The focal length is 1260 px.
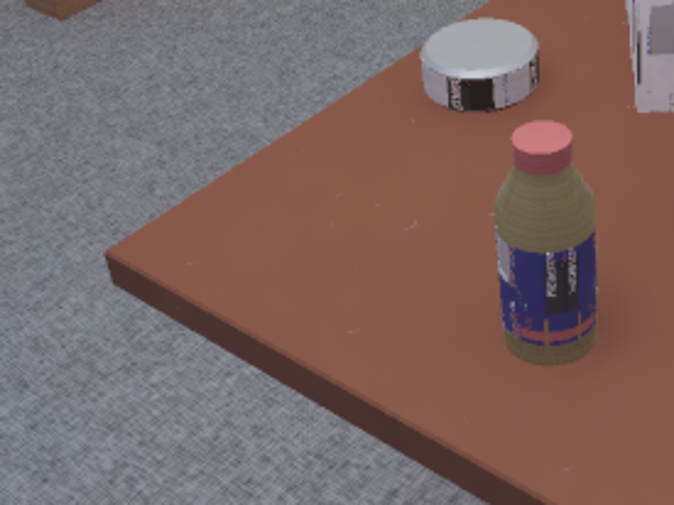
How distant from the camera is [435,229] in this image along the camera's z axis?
0.792m

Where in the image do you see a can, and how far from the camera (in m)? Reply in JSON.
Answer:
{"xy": [481, 64], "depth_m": 0.878}

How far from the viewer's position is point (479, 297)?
2.408 ft

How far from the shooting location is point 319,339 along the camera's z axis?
72.4 centimetres

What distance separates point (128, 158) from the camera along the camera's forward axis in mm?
2268

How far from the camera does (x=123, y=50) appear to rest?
2605mm

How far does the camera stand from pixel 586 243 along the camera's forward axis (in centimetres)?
64.0

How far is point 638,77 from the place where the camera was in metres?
0.849

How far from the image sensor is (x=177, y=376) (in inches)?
70.44

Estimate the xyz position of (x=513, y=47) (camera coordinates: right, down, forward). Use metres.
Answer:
(0.126, -0.146, 0.891)
